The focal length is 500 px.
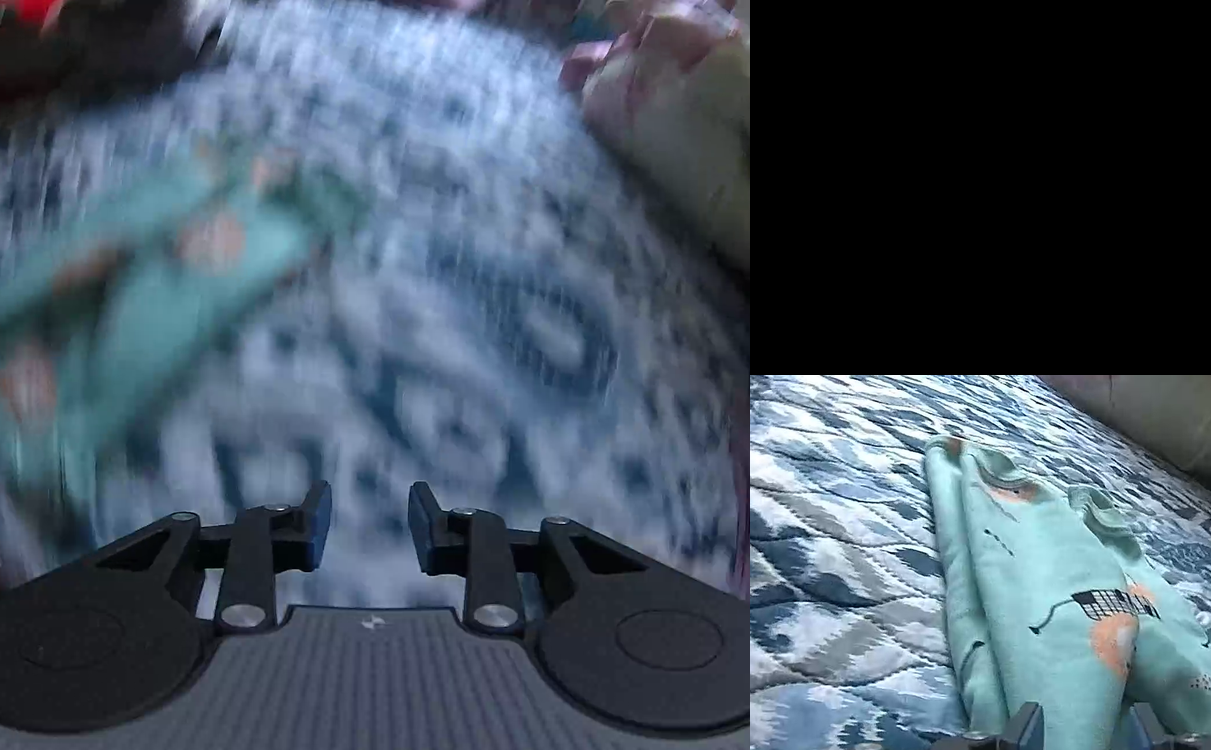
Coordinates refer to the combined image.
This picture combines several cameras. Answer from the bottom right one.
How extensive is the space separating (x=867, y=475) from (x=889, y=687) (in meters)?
0.18

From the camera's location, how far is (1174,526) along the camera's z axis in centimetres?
60.9

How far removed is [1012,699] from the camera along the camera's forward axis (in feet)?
0.65

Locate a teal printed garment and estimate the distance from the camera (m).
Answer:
(1046, 598), 0.255 m

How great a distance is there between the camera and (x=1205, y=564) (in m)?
0.56

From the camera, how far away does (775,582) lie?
0.710ft

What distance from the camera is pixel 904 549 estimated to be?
0.28 metres

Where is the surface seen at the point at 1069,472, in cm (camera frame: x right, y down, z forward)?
(9.8, -10.2, 55.5)

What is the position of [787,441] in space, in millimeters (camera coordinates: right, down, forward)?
(-135, -83, 319)

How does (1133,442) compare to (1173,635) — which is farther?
(1133,442)

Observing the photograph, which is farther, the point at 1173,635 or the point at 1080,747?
the point at 1173,635

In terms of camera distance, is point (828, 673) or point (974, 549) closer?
point (828, 673)

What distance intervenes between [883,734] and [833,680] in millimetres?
30

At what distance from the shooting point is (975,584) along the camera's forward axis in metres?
0.27

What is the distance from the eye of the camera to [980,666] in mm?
217

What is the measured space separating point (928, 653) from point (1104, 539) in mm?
224

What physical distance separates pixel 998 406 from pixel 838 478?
14.86 inches

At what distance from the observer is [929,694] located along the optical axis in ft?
0.69
